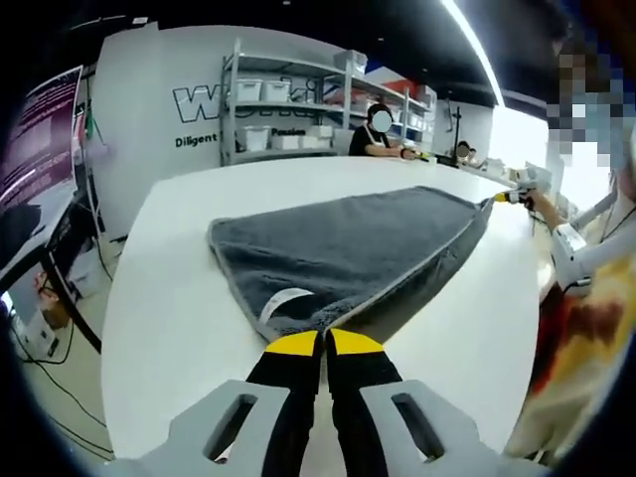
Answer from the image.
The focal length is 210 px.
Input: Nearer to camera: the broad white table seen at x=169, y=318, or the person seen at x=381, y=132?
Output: Pretty sure it's the broad white table.
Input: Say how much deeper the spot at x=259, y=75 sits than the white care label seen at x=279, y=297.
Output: Around 190.5 cm, I think.
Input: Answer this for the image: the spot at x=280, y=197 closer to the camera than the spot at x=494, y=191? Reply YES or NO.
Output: YES
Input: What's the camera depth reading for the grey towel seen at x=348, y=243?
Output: The depth is 28.5 cm.
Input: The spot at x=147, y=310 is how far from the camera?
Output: 16.2 cm from the camera.
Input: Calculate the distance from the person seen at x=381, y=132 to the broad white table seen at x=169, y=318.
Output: approx 202.4 cm
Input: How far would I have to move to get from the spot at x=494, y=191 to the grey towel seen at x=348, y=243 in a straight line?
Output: Close to 128.7 cm.
